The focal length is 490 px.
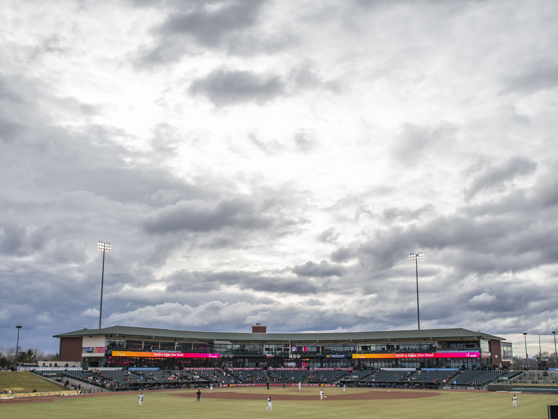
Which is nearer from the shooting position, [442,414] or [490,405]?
[442,414]

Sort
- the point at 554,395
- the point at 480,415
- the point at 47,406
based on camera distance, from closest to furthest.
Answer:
the point at 480,415, the point at 47,406, the point at 554,395

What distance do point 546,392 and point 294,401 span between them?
39.8 meters

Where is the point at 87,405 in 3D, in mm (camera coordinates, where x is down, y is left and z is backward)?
(23318, 22817, -58429)

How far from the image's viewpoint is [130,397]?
73.4 m

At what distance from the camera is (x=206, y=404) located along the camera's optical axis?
61.9 meters

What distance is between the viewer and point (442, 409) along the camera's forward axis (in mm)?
53145

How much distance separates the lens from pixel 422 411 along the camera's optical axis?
50600mm

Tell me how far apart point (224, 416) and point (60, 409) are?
63.6 feet

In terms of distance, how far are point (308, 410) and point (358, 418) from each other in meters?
9.88

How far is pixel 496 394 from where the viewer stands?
76.3 metres

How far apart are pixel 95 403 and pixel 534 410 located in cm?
5057

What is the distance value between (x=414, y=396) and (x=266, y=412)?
35494mm

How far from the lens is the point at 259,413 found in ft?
164

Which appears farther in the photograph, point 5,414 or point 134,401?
point 134,401

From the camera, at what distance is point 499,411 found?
50.2 m

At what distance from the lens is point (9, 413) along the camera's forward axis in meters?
48.2

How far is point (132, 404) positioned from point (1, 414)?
1683 centimetres

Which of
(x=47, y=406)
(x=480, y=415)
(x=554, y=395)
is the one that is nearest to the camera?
(x=480, y=415)

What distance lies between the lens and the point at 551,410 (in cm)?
2193

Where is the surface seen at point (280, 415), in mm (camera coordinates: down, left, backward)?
(19907, -157, -47408)

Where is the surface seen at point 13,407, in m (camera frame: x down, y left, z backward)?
(21.97, 29.47, -54.27)

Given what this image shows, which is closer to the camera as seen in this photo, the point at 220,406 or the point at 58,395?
the point at 220,406
